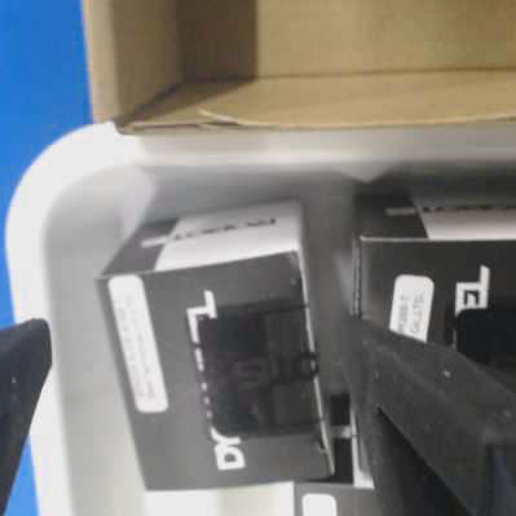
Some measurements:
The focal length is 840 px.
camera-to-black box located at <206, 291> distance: 0.19 metres.
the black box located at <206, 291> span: 0.07 metres.
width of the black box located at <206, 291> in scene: 0.05 metres.
